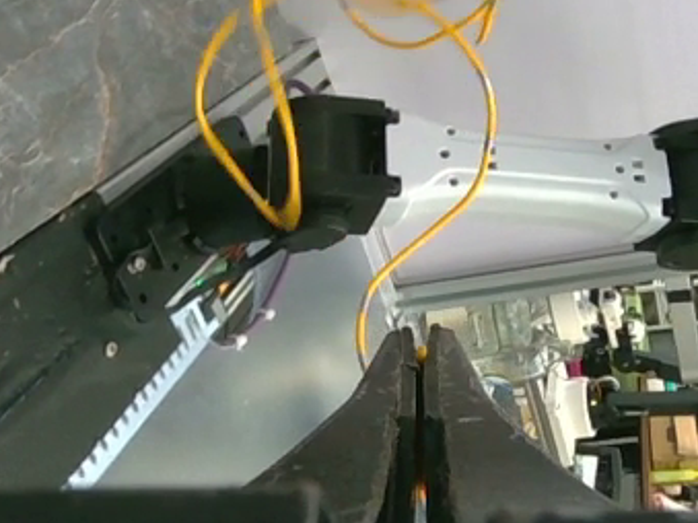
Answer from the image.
distance camera the spot at (631, 73)
Report lengths in cm. Roughly is fine. Say it as you would aloud.
Seventy-two centimetres
Of the spot at (538, 287) and the spot at (696, 194), which one is farther from the camera?
The spot at (538, 287)
Checking: how far is the spot at (120, 299) from my camera right now (cm)? Roughly is fine. Say it as you would aloud.
Forty-nine centimetres
Guess how far the spot at (371, 130) is from the lens. Report lengths in cm. Roughly is fine. Say it as you would aloud.
Forty-nine centimetres
For this image, determine the depth of the spot at (416, 132). Report lengths in cm. Roughly is fine. Say it as you would aloud.
Fifty centimetres
